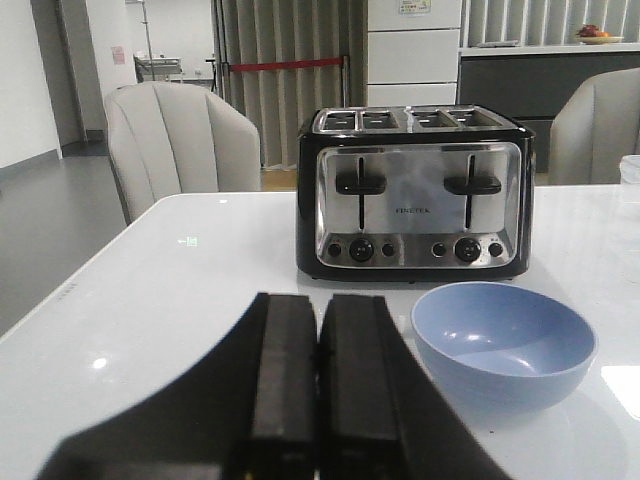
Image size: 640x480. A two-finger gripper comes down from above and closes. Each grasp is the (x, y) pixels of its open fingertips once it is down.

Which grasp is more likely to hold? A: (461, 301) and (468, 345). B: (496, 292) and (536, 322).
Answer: A

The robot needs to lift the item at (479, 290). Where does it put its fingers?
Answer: [[487, 368], [498, 436]]

